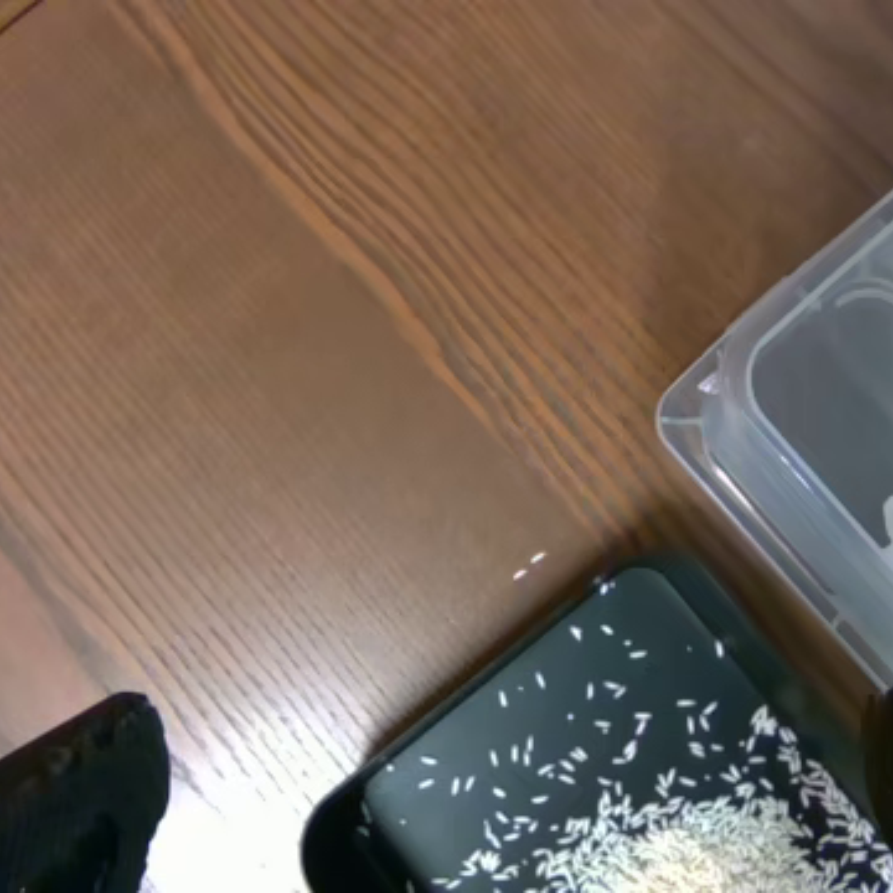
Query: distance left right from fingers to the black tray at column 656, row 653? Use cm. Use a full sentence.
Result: The lateral offset of the black tray at column 656, row 653 from the gripper fingertips is 6.2 cm right.
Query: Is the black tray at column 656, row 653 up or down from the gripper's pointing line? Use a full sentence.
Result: For pointing at the black tray at column 656, row 653, the required vertical shift in the end effector's frame is down.
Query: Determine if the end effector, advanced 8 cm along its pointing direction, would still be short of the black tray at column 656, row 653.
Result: Yes
